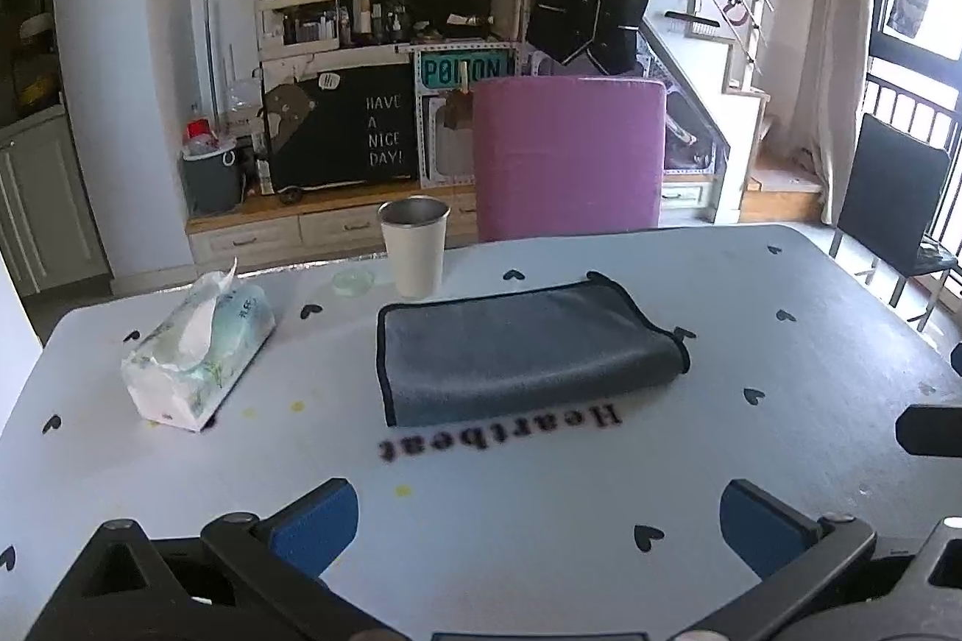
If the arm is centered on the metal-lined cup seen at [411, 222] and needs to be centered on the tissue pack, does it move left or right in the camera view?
Left.
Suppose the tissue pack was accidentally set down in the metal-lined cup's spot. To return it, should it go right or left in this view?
Left.
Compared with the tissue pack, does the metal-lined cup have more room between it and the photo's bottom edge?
Yes.
